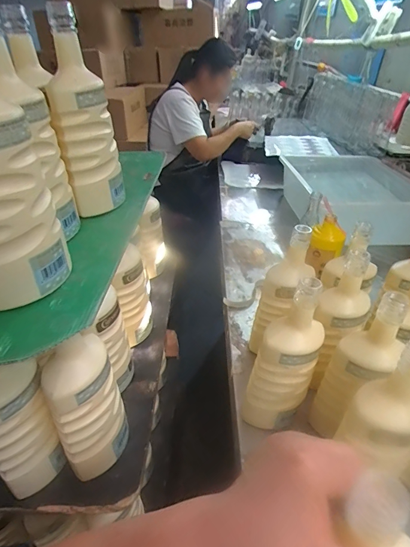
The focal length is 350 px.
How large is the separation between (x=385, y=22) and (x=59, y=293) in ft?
5.044

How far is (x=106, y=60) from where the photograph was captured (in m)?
2.111

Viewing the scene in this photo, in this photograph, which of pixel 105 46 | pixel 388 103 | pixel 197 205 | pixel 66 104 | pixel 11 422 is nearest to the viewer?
pixel 11 422

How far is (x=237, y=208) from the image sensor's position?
128.1 cm

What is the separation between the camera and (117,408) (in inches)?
17.67

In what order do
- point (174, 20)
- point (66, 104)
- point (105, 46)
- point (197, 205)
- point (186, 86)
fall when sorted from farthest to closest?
point (174, 20) > point (105, 46) > point (197, 205) > point (186, 86) > point (66, 104)

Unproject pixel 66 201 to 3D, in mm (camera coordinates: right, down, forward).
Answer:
(-179, -93, 451)

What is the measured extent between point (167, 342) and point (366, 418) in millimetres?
701

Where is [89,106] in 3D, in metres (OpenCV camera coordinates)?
(-0.152, -0.220, 0.461)

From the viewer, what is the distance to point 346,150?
1.547m

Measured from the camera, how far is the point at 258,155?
1.736 meters

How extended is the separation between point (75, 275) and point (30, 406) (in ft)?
0.509

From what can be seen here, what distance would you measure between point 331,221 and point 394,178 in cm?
72.2

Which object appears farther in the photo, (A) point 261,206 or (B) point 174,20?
(B) point 174,20

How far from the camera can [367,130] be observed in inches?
56.55

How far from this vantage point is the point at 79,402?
380mm

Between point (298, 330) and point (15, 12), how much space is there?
0.592 m

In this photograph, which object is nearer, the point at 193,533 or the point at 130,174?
the point at 193,533

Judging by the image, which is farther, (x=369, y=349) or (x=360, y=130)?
(x=360, y=130)

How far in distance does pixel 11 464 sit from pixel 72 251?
0.845 feet

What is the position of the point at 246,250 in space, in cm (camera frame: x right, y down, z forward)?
(12.2, -6.7, 102.3)

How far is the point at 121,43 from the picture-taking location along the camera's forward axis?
221.7 centimetres

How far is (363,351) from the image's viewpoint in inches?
17.58
